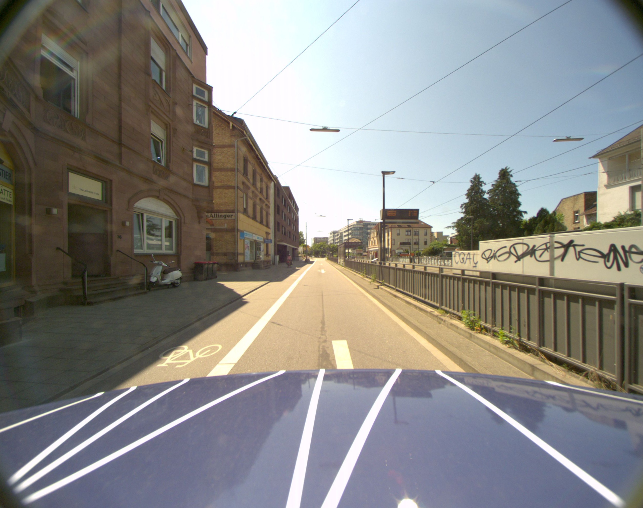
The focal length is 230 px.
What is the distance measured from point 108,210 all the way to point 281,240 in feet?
118

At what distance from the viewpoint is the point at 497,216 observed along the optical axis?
39.4 meters

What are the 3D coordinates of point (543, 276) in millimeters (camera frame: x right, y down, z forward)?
(2454, 218, 2505)

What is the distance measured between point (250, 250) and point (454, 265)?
20964mm

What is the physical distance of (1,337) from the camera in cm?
355

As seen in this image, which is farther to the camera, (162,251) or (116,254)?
(162,251)

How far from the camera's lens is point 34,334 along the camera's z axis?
14.5ft

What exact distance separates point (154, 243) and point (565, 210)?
63.4 m

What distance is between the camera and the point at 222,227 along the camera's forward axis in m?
19.9

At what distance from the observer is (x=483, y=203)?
3970 centimetres

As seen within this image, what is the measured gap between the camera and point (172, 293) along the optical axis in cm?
909

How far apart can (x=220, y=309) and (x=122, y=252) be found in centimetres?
465

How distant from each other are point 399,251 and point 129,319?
227 ft

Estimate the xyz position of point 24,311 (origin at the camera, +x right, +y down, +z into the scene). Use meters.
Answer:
(-6.57, 1.22, 4.98)

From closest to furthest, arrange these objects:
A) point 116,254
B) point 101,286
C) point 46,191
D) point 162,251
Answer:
point 46,191, point 101,286, point 116,254, point 162,251

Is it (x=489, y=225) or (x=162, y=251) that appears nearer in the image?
(x=162, y=251)

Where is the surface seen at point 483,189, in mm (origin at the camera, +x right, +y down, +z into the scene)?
(28597, -11859, 40123)

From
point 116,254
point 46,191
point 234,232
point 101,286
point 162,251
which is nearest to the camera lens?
point 46,191

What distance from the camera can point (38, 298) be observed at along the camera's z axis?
5.66 metres

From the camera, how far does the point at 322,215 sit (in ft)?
132

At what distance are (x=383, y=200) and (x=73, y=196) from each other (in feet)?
33.5

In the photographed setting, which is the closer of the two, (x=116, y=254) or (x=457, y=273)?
(x=457, y=273)

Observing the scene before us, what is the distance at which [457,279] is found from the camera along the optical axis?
13.9 feet
